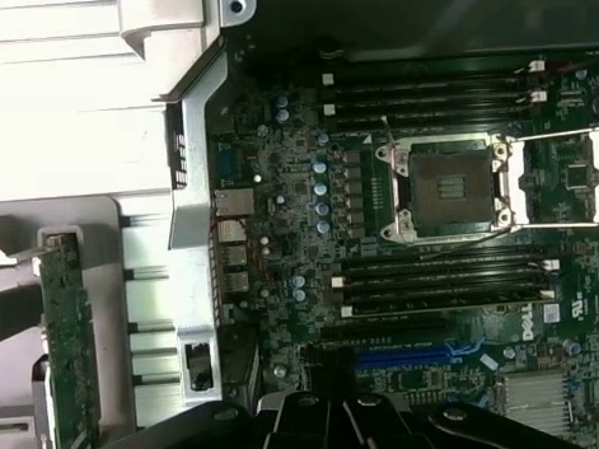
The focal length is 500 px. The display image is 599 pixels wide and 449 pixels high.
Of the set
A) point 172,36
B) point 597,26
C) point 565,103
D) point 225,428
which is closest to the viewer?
point 225,428

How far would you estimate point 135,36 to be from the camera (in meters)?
0.20

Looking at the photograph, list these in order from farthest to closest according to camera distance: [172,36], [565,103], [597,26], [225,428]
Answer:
1. [565,103]
2. [597,26]
3. [172,36]
4. [225,428]

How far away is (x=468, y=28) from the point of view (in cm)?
29.7

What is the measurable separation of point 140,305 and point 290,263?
118 mm

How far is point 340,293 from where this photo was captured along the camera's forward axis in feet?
1.11

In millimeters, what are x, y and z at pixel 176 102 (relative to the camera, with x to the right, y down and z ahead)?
(-53, -53, 215)

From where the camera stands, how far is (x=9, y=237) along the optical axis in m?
0.36

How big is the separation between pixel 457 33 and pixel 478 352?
218mm

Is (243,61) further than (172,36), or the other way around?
(243,61)

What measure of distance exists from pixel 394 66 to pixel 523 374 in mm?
236

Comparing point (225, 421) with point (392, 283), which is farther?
point (392, 283)

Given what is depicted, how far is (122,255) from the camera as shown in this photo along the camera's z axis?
0.37m

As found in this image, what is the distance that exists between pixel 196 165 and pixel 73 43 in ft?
0.72

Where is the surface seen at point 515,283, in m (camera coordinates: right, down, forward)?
(0.153, 0.041, 0.353)

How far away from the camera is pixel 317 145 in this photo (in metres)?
0.35

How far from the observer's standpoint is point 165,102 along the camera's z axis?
214mm

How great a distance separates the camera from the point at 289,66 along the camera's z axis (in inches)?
13.42

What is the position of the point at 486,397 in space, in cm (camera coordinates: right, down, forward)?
(13.1, 12.2, 35.1)

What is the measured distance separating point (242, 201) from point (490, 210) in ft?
0.57

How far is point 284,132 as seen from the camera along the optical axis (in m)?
0.35

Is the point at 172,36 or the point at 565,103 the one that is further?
the point at 565,103

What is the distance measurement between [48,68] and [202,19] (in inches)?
8.80
